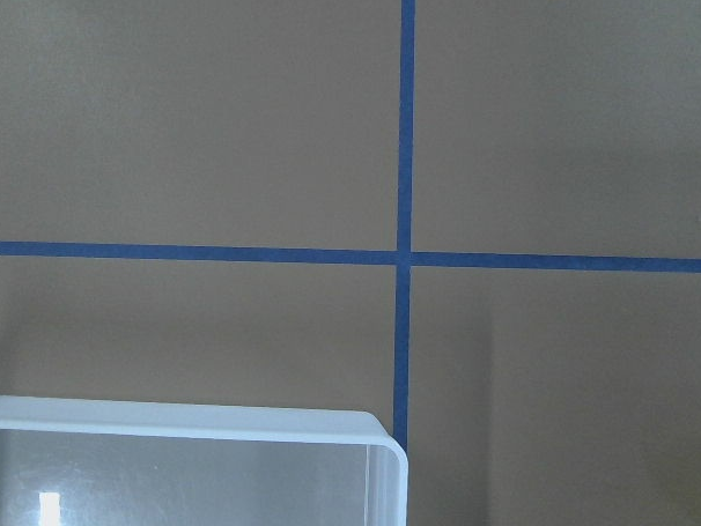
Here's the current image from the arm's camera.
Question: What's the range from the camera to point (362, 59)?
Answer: ~0.387 m.

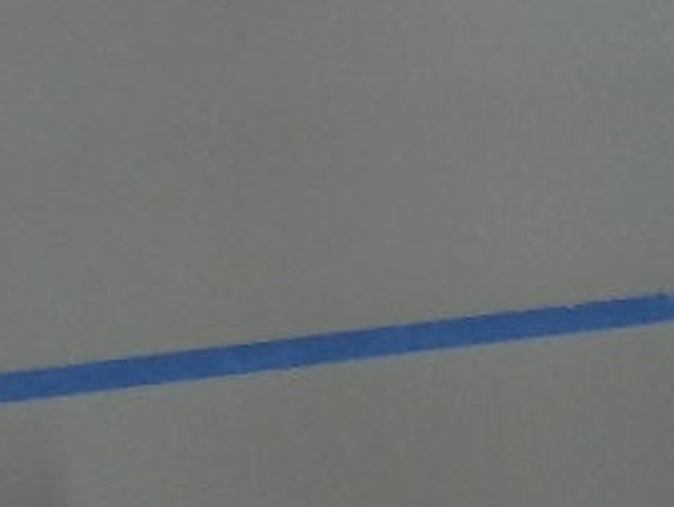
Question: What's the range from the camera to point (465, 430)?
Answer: ~0.398 m.

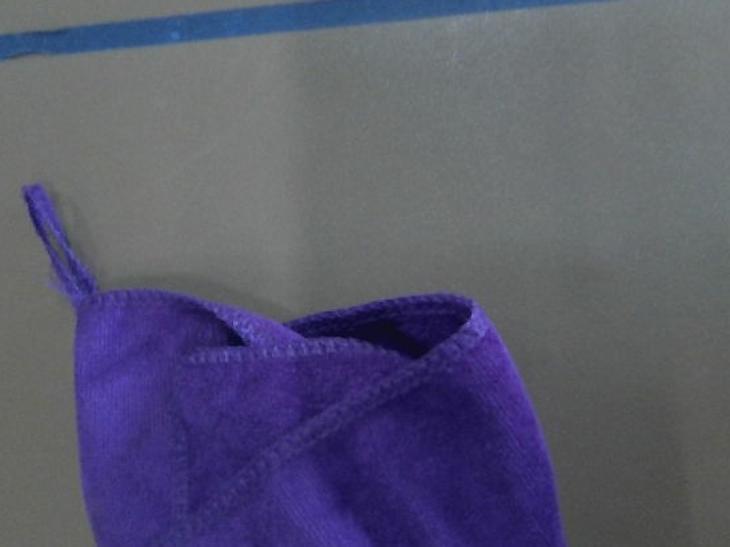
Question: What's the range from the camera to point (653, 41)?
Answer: ~0.186 m.

